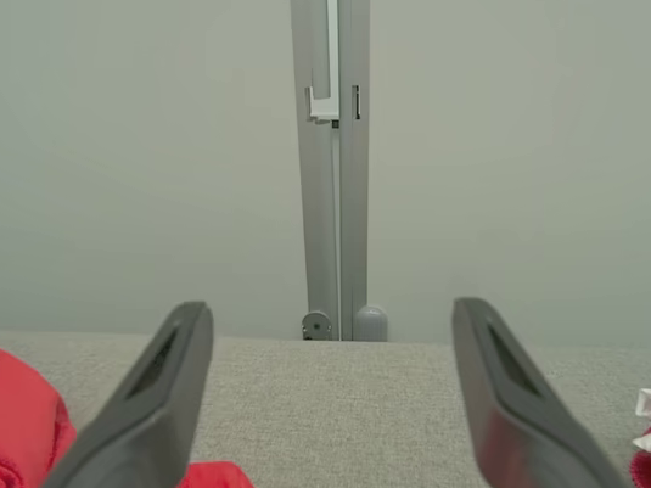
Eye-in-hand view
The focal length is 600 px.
(1) Need depth of the surface at <450, 475> from the camera. In cm, please.
Solution: Around 29.1 cm.
(2) I'm trying to figure out if the surface at <264, 348> or the surface at <626, 303> is closer to the camera. Which?
Solution: The surface at <264, 348>, it seems.
(3) the depth at the metal post @ <316, 80>, in cm?
Solution: 63.3 cm from the camera.
(4) Let me check the distance from the metal post @ <316, 80> to the surface at <450, 475>. In cm, please.
Solution: approx 44.9 cm
(5) At what distance from the camera does the surface at <453, 214> appear, in cm?
Solution: Around 67.2 cm.
(6) In the actual world, the surface at <125, 141> is how far from the surface at <430, 251>, in cm?
Solution: Somewhere around 36.7 cm.
(7) From the camera, how far is the surface at <184, 360>, in cm?
Solution: Roughly 9.2 cm.
(8) The surface at <430, 251> — depth, in cm?
Solution: 69.2 cm or so.
